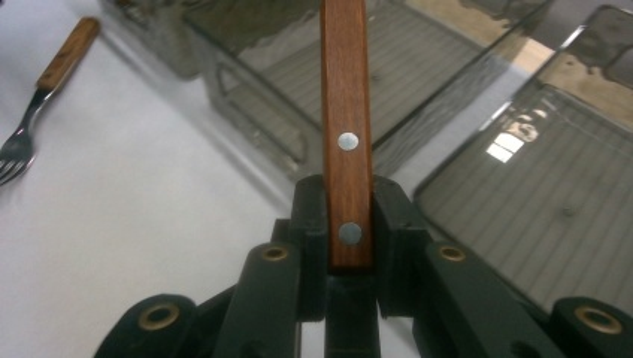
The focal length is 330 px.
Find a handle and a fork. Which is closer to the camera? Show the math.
Handle: pixel (344, 26), depth ≈ 9.3 cm
Fork: pixel (17, 152), depth ≈ 22.6 cm
Depths: 9.3 < 22.6
Answer: handle
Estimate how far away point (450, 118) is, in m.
0.267
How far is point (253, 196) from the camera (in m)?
0.226
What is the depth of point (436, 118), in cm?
22.6
